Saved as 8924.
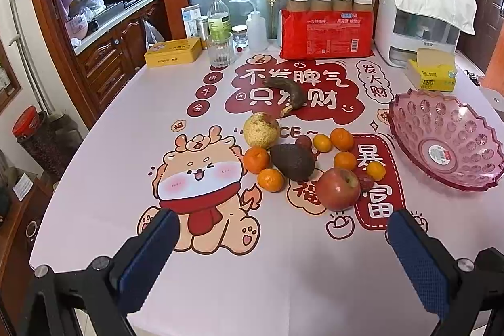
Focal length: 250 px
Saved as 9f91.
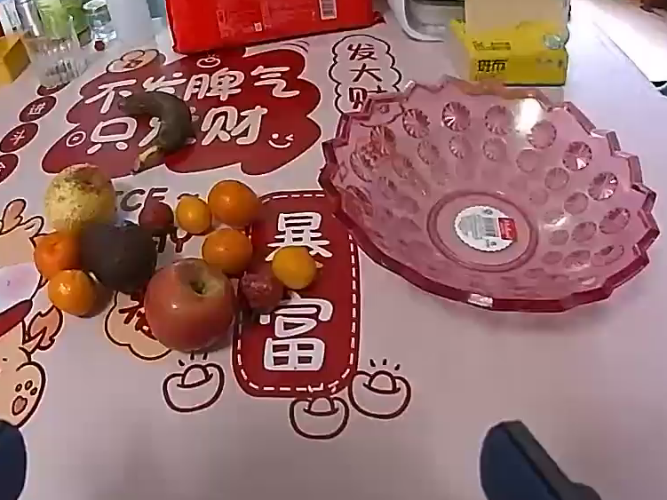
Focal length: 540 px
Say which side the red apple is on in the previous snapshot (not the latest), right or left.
right
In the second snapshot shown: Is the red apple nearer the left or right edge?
left
